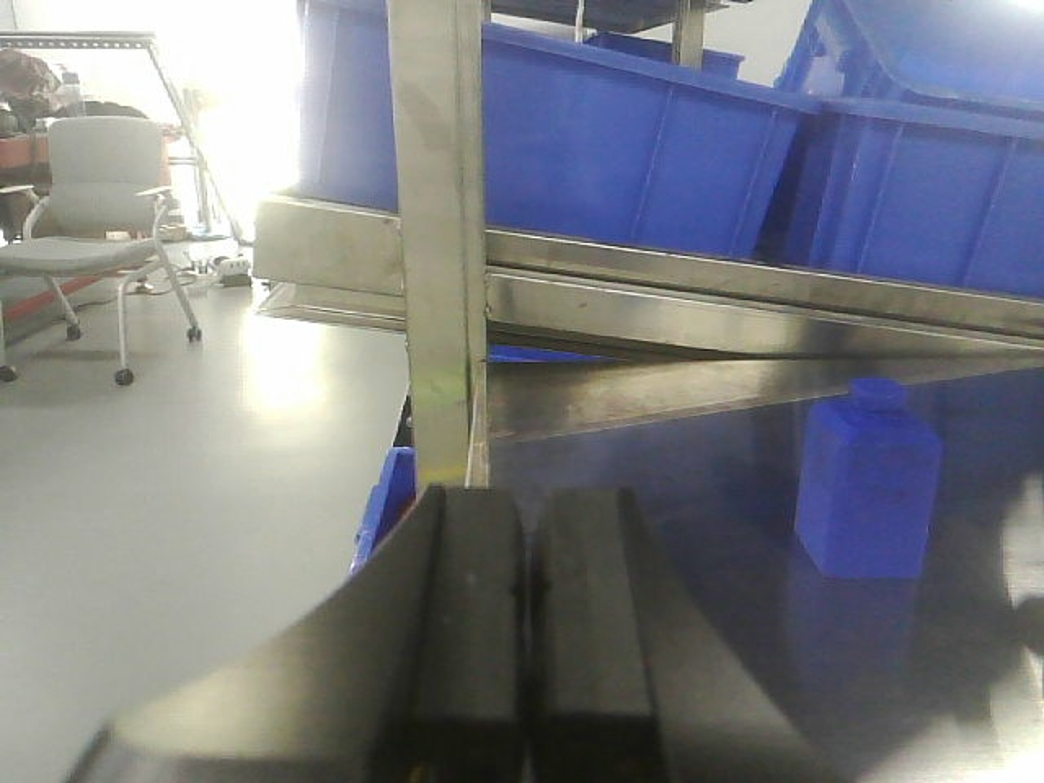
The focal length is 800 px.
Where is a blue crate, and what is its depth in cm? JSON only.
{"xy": [922, 194], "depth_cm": 70.3}
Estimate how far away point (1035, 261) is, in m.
0.73
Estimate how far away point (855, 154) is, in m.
0.69
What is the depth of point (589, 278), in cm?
68.1
